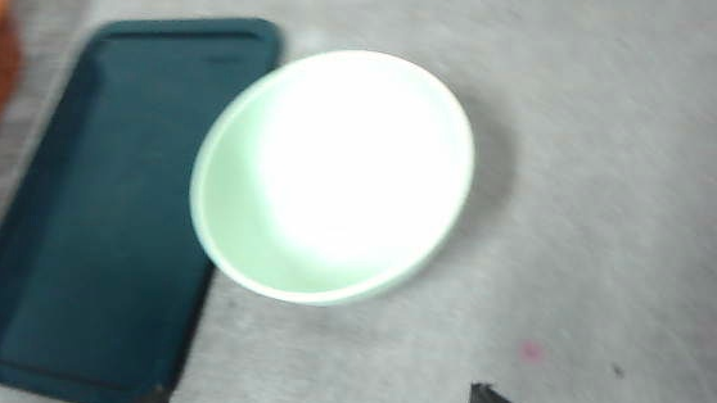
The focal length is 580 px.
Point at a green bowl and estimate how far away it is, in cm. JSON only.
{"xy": [333, 173], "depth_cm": 34.4}
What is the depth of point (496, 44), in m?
0.342
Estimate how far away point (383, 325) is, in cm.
29.9
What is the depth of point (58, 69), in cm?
44.2
